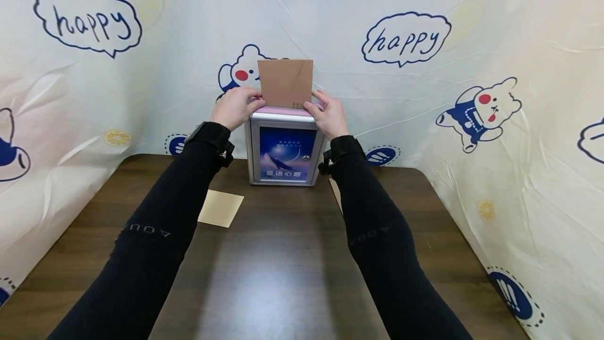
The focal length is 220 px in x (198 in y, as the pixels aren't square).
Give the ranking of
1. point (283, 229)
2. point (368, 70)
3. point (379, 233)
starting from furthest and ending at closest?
point (283, 229)
point (368, 70)
point (379, 233)

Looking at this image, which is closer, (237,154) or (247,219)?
(247,219)

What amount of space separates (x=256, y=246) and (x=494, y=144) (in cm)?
64.3

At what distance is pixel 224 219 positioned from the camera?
1.879 ft

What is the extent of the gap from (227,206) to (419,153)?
0.68 m

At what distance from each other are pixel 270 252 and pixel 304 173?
0.26m

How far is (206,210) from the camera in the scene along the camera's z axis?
581mm

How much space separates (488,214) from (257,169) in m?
0.59

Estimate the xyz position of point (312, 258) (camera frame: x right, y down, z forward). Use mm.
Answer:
(19, 238, 526)

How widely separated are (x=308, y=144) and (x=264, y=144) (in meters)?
0.11

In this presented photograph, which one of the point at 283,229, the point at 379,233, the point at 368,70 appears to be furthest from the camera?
the point at 283,229

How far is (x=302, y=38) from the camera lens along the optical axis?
0.46 m

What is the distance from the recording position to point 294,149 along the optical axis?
1.862ft

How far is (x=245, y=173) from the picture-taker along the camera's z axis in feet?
2.37

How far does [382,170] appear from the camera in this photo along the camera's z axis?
0.84m

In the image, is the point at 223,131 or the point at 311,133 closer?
the point at 223,131

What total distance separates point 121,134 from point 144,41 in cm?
29.2

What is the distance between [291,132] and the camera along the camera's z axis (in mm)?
518

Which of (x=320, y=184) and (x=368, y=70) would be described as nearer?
(x=368, y=70)

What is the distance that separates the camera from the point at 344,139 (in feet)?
1.35

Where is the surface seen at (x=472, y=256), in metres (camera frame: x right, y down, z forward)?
(0.452, 0.259, 0.591)

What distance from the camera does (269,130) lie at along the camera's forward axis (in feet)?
1.68

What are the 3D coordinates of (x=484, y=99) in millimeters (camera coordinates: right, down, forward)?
(477, -205, 583)
